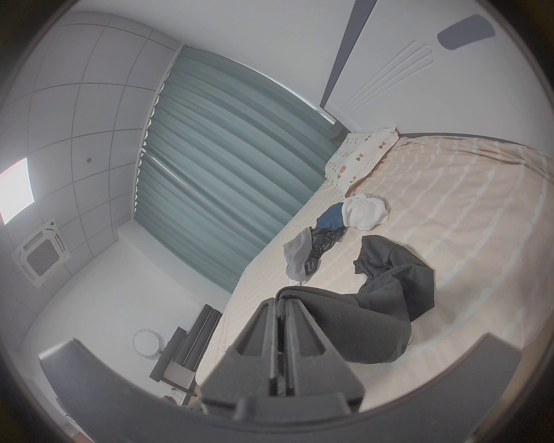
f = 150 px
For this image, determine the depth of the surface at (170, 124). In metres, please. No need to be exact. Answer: 1.5 meters
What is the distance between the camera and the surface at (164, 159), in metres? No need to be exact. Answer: 1.8 meters
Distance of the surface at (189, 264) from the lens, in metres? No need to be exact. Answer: 2.7 meters
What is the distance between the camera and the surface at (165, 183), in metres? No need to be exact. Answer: 2.0 meters
